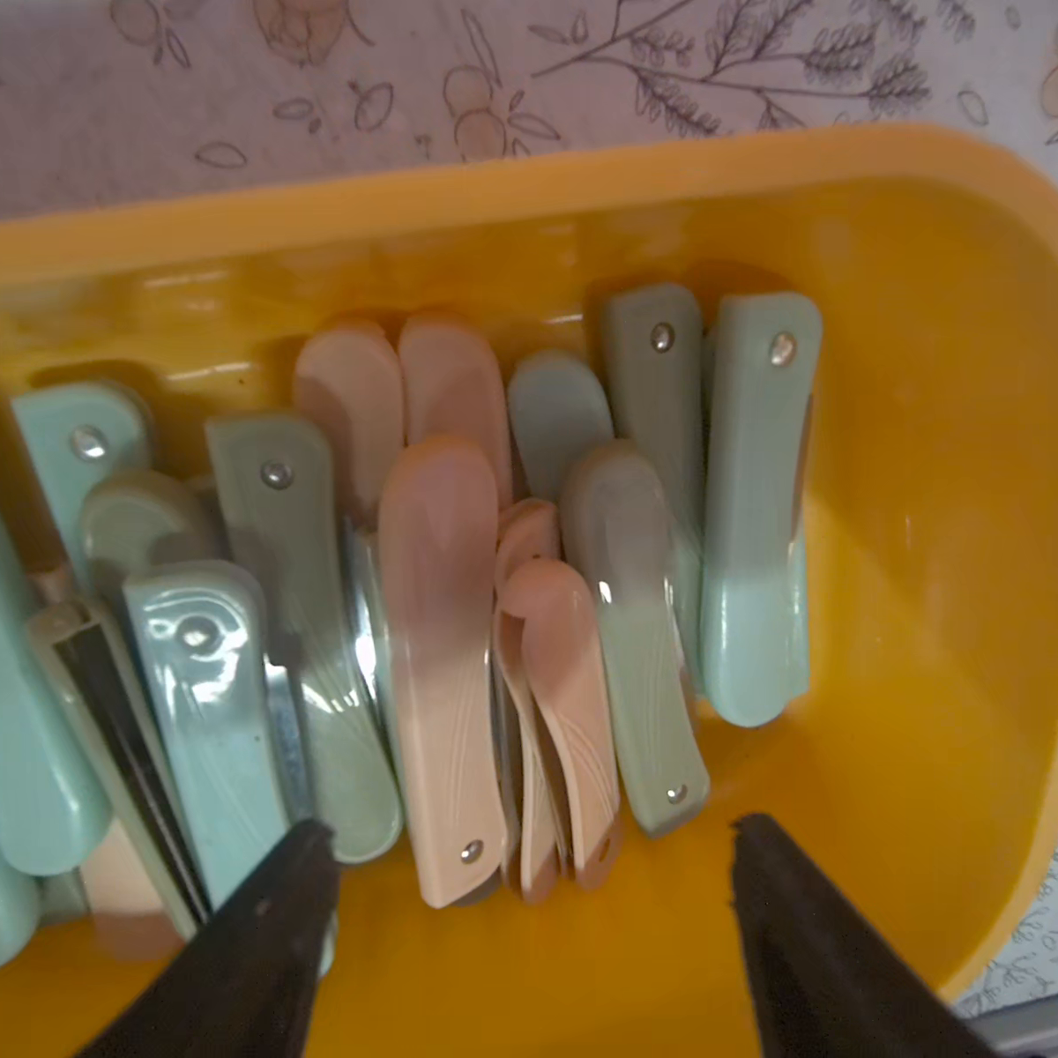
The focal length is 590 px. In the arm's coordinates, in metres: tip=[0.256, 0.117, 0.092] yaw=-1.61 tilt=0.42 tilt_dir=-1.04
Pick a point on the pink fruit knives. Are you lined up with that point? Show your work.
Pink fruit knives: pixel (438, 642)
Spot straight below the gripper: (470, 728)
Offset right in the picture ≈ -0.007 m
Offset up in the picture ≈ 0.021 m
Picture right, in the arm's axes = (cos(yaw), sin(yaw)) = (cos(-1.61), sin(-1.61)) = (-0.039, -0.999)
Picture up, in the arm's axes = (-sin(yaw), cos(yaw)) = (0.999, -0.039)
Move = offset right × picture right + offset up × picture up = -0.007 × (-0.039, -0.999) + 0.021 × (0.999, -0.039) = (0.021, 0.006) m
Target = tip + move = (0.256, 0.117) + (0.021, 0.006) = (0.277, 0.123) m
Distance to move = √(0.021² + 0.006²) = 0.022 m
Lined up (within 0.02 m)? 0.022 ≥ 0.02, so no
